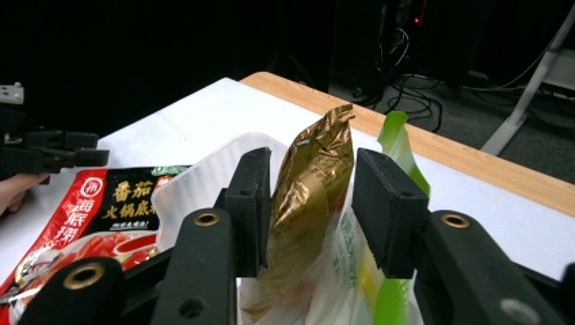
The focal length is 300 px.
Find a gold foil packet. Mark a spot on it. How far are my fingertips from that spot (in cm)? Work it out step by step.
Where the fingertips would meet: pixel (310, 179), depth ≈ 11.2 cm
Gold foil packet: pixel (308, 198), depth ≈ 12.2 cm
Forward = object depth − fingertip depth = 12.2 − 11.2 = 1.0 cm
Right of the fingertips ≈ 0.0 cm
Down from the fingertips ≈ 0.8 cm
Distance = √(forward² + right² + down²) = √(1.0² + 0.0² + 0.8²) = 1.3 cm
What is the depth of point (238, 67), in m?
1.463
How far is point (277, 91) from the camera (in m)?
0.594
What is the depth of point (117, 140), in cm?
48.5
